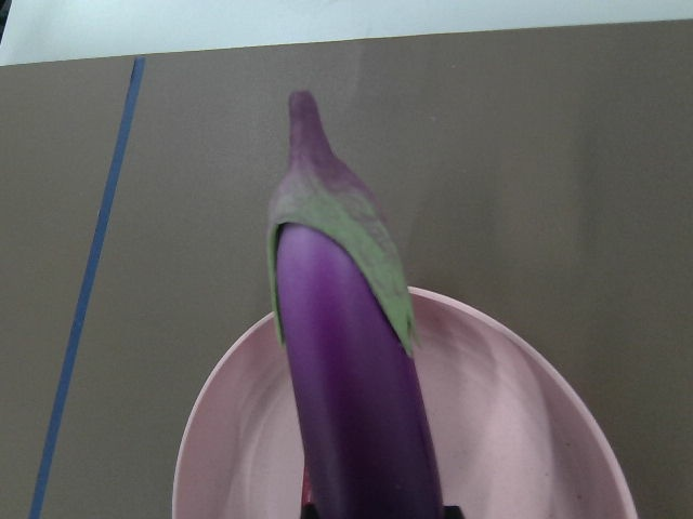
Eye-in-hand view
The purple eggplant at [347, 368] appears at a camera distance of 13.0cm.
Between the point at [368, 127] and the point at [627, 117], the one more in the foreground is the point at [627, 117].
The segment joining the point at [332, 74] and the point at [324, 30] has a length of 15.1cm.
